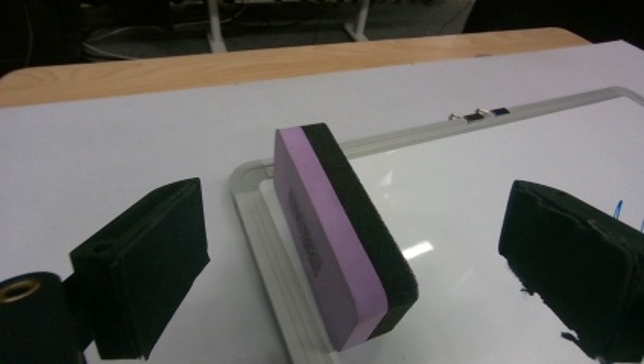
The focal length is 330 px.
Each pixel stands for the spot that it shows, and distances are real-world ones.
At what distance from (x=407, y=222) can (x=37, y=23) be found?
1.335 m

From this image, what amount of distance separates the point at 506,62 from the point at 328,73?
0.235m

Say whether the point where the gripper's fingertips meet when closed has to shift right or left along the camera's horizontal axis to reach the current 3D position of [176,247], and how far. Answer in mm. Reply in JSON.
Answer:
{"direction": "left", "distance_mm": 44}

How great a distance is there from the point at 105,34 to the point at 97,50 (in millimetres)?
132

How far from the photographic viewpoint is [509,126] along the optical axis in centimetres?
29.6

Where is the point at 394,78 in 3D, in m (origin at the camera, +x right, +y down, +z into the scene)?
(0.075, -0.110, 0.345)

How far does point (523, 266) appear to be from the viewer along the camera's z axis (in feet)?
0.284

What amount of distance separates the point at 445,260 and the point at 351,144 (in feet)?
0.349

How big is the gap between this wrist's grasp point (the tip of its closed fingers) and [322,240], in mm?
34

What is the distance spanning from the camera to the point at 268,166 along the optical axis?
225mm

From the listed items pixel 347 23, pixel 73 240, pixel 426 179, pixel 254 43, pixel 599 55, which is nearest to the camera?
pixel 73 240

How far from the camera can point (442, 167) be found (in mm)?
248

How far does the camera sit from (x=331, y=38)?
5.933 feet

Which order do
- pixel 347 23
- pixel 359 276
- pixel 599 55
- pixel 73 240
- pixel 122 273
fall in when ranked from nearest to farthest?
1. pixel 122 273
2. pixel 359 276
3. pixel 73 240
4. pixel 599 55
5. pixel 347 23

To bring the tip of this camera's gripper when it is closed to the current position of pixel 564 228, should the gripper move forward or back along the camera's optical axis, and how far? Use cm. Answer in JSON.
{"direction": "back", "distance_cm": 4.1}

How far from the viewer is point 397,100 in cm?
31.6

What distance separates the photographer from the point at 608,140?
30.2 centimetres

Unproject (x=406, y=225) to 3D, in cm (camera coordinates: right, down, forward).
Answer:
(5.3, 2.7, 20.9)

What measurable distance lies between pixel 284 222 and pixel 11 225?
15.4cm

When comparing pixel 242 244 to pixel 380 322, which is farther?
pixel 242 244

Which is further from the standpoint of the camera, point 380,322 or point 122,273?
point 380,322

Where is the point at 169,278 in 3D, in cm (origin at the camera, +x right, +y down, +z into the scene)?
(-3.5, 2.2, 7.5)

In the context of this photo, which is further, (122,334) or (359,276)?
(359,276)

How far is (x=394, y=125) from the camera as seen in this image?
289 mm

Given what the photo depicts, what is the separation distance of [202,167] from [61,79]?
0.200 meters

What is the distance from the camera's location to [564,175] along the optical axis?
0.261 meters

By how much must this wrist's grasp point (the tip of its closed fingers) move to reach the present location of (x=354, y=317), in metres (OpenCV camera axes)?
(0.003, 0.043, 0.010)
